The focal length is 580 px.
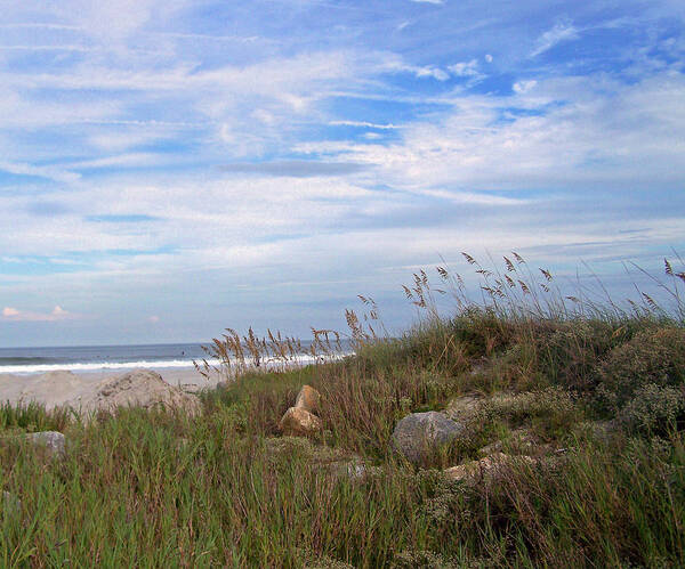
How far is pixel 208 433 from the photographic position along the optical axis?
5.96 meters

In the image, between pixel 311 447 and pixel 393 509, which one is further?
pixel 311 447

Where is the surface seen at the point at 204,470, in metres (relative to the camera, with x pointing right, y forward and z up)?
(-1.12, 4.76, -1.52)

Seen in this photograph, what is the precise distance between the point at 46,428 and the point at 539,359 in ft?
22.8

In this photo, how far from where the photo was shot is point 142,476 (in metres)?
4.56

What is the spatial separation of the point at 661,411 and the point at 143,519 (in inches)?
174

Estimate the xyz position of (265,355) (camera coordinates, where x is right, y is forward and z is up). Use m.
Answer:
(-1.51, 11.44, -1.39)

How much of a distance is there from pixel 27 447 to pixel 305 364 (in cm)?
793

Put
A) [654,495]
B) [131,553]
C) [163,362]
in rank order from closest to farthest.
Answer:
[131,553]
[654,495]
[163,362]

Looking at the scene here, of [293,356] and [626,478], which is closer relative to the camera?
[626,478]

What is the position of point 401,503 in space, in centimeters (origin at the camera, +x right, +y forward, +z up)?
(42, 412, -155)

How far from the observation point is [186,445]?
16.6ft

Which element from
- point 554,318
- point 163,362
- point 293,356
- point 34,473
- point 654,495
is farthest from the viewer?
point 163,362

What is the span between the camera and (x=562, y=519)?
3.65 m

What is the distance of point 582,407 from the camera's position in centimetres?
643

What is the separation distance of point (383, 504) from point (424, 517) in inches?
11.0

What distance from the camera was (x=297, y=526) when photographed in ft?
11.4

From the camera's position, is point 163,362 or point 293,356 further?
point 163,362

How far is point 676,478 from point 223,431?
4028 millimetres

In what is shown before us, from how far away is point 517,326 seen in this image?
8938 millimetres

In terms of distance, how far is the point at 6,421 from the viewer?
7.88m

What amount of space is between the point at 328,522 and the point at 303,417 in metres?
3.84

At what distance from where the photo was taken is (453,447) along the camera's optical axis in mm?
5887
